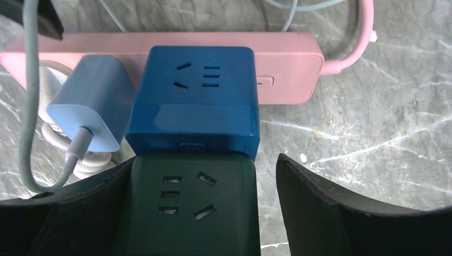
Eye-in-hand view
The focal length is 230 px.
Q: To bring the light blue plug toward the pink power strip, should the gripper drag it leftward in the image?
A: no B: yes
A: A
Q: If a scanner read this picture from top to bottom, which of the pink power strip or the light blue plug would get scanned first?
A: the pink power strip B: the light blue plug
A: A
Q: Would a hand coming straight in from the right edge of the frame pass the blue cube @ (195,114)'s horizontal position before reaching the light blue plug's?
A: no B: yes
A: B
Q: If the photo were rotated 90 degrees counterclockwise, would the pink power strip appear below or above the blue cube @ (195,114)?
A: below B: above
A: B
